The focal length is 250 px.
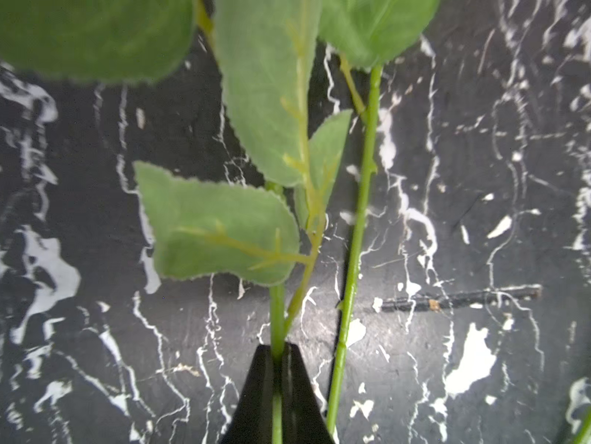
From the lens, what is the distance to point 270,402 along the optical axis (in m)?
0.068

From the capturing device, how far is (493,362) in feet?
0.505

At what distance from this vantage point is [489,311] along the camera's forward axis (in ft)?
0.490

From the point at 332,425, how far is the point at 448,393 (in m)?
0.071

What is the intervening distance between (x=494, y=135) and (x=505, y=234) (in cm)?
5.1

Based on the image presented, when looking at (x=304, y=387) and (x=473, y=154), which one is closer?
(x=304, y=387)

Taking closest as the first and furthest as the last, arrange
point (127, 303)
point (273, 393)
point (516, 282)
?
1. point (273, 393)
2. point (127, 303)
3. point (516, 282)

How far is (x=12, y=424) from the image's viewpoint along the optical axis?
0.125m

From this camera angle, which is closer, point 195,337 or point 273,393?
point 273,393

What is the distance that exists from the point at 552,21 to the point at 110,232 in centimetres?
24.6

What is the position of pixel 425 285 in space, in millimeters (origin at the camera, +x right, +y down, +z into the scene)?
(71, 33, 143)

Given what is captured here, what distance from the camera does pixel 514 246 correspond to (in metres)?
0.146

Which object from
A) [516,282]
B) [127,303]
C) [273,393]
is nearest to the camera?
[273,393]

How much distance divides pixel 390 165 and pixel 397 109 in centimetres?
2.6

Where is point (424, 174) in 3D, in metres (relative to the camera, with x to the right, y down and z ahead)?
(0.067, -0.024, 0.135)

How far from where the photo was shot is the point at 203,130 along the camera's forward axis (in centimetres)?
11.9

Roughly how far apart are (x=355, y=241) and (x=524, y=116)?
0.355 feet

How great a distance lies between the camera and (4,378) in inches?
4.77

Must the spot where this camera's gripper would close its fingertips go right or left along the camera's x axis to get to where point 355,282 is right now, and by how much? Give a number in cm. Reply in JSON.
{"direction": "right", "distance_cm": 3.8}

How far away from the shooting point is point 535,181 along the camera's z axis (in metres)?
0.143

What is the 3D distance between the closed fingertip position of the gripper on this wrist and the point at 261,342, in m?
0.043

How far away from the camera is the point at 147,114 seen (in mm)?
115

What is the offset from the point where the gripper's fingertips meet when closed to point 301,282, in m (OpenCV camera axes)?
(0.009, -0.019, 0.036)

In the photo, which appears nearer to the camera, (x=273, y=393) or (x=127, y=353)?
(x=273, y=393)

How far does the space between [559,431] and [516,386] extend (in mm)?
42

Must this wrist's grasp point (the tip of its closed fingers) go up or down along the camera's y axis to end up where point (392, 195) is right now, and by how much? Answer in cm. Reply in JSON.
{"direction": "up", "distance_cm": 6.2}

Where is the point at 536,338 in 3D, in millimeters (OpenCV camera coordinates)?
(139, 63, 155)
